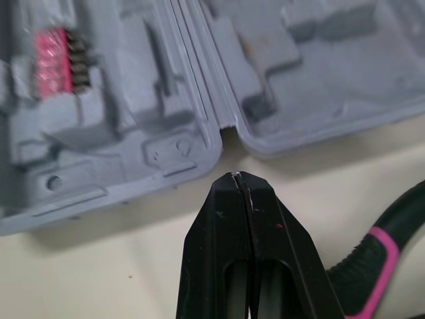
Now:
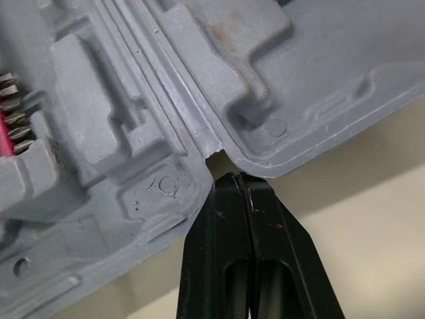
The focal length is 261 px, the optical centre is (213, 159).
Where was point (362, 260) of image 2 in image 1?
[300, 180]
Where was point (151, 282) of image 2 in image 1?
[138, 210]
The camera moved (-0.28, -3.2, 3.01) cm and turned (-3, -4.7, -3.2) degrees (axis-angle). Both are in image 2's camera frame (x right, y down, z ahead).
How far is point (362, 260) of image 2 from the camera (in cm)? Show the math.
In image 1: (300, 180)
Lens distortion: small
Corrected for the turn = (300, 180) rotated by (3, 4.7, 3.2) degrees = (323, 172)
Shift in y = 172 - 260 = -88 px
Pixels from centre = 172 - 159 = 13 px
Depth = (focal length * move down - pixels from centre * move ahead) / shift = (261 * (-3.2) - 13 * 3.01) / (-88) = (-835.2 - 39.13) / (-88) = -874.33 / (-88) = 9.9 cm
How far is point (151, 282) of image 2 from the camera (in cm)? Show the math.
In image 1: (138, 210)
Lens distortion: small
Corrected for the turn = (138, 210) rotated by (3, 4.7, 3.2) degrees = (159, 192)
Shift in y = 192 - 282 = -90 px
Pixels from centre = 192 - 159 = 33 px
Depth = (focal length * move down - pixels from centre * move ahead) / shift = (261 * (-3.2) - 33 * 3.01) / (-90) = (-835.2 - 99.33) / (-90) = -934.53 / (-90) = 10.4 cm
